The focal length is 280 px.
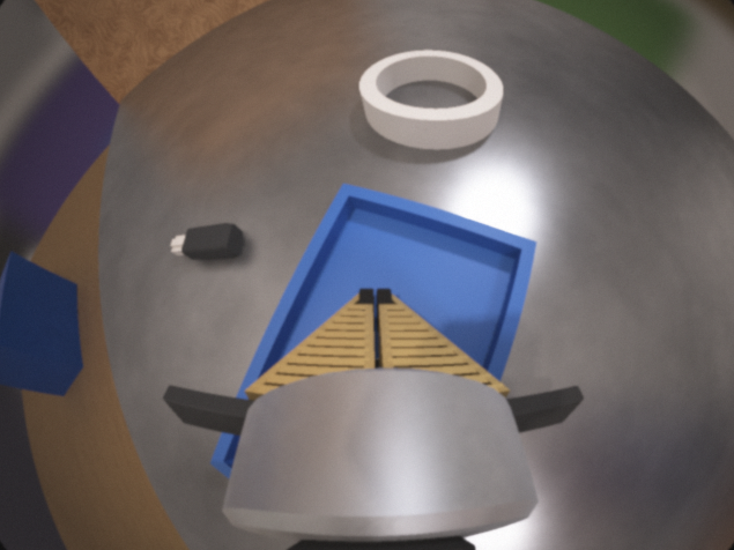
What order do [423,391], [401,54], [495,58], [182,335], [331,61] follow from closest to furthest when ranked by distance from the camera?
[423,391]
[182,335]
[401,54]
[495,58]
[331,61]

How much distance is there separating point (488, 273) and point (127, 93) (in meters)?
0.87

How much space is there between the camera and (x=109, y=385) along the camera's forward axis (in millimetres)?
1199

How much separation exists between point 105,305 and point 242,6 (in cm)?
77.7

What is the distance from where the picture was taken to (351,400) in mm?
42

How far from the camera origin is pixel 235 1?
421 millimetres

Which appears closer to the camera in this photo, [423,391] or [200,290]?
[423,391]

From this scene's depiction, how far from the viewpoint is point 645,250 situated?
0.371 feet

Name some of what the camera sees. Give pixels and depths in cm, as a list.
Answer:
- plug [209, 242]: 14.8 cm

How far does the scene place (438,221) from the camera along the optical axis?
0.13m

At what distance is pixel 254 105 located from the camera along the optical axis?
0.721 ft

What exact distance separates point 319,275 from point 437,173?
0.291 ft

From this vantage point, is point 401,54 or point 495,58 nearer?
point 401,54

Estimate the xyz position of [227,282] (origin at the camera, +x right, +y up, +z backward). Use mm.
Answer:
(-83, -4, -153)

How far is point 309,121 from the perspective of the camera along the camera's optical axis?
0.631 feet

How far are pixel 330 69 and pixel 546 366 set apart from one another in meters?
0.29

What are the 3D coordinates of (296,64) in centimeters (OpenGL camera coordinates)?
(-7.6, 22.8, -24.0)

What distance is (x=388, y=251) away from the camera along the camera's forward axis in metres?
0.14
